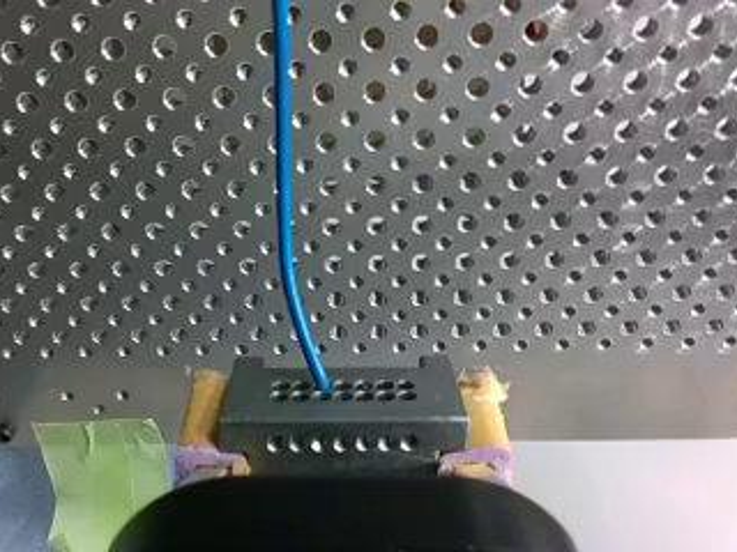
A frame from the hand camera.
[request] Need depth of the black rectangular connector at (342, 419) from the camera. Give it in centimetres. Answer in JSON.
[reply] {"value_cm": 10.0}
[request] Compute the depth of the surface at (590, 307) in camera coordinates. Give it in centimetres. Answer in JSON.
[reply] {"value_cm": 33.3}
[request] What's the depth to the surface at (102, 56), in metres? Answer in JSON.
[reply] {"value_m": 0.264}
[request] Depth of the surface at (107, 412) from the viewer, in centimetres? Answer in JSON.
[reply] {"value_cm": 37.1}
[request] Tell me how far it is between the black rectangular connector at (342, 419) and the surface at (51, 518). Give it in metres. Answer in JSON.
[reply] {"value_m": 0.407}
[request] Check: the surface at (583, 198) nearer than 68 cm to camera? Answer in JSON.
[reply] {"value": true}
